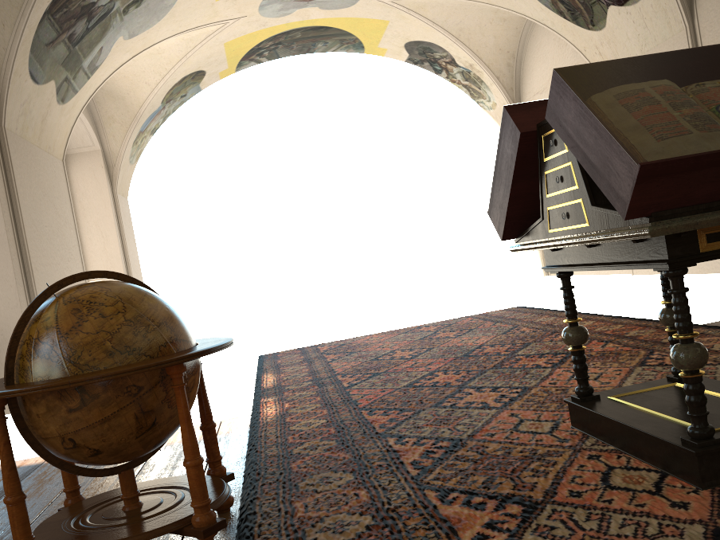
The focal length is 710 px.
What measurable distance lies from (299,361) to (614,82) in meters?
7.48

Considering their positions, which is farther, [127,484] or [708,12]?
[708,12]

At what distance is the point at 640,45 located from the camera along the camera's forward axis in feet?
43.7

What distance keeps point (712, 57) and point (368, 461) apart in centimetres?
288

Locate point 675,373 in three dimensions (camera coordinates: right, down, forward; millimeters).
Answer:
(1928, 631, 4313)

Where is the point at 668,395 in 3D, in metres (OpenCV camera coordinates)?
(1.75, 0.71, 4.00)

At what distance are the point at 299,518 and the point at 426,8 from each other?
15.8 metres

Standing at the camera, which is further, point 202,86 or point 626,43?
point 202,86

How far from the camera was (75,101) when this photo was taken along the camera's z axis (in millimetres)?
13408

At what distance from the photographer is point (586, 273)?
17442 mm

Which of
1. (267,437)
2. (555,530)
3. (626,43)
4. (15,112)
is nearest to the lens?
(555,530)

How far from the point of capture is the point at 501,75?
19.2 meters

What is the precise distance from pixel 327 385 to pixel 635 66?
16.6 feet

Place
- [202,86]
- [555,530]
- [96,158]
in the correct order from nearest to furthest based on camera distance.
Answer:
1. [555,530]
2. [96,158]
3. [202,86]

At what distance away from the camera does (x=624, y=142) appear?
9.30 feet

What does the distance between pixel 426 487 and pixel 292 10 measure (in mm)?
15392

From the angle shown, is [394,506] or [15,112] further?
[15,112]

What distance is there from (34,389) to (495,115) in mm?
19386

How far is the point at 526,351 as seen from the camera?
7463 millimetres

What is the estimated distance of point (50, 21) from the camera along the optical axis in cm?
1086

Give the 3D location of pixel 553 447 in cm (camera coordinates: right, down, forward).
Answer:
(110, 101, 400)

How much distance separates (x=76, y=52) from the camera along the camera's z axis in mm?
12333

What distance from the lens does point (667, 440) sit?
3225 millimetres
